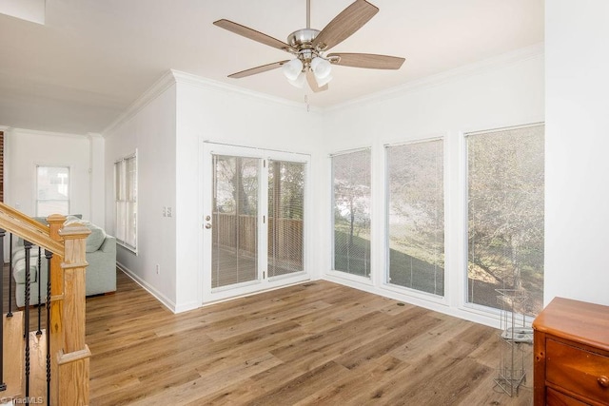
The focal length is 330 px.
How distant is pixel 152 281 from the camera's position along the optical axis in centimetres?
425

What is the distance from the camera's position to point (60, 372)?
166 cm

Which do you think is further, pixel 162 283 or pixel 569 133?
pixel 162 283

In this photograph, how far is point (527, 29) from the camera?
105 inches

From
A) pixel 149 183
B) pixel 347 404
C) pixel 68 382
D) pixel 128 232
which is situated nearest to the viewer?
pixel 68 382

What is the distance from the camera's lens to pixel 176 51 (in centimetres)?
307

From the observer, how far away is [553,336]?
1402 mm

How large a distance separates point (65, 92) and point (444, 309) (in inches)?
212

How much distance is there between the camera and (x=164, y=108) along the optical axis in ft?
12.8

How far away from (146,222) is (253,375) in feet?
9.58

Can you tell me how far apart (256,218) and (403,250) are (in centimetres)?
193

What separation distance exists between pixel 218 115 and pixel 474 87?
287cm

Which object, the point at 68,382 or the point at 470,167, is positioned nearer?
the point at 68,382

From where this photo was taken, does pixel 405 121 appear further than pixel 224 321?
Yes

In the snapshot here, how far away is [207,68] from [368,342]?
3168 mm

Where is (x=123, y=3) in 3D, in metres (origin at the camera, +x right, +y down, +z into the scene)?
(-1.29, -1.42, 2.32)

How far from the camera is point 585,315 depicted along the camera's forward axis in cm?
154

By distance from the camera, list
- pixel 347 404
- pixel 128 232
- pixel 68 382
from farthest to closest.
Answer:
pixel 128 232
pixel 347 404
pixel 68 382

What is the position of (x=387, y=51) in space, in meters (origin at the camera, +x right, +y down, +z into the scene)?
(0.78, -1.42, 3.07)

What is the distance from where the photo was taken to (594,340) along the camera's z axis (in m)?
1.31

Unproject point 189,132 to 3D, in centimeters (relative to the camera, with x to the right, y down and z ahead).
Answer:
(-131, -80, 373)

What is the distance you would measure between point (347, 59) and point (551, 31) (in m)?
1.17

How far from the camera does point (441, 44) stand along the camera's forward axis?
2928mm
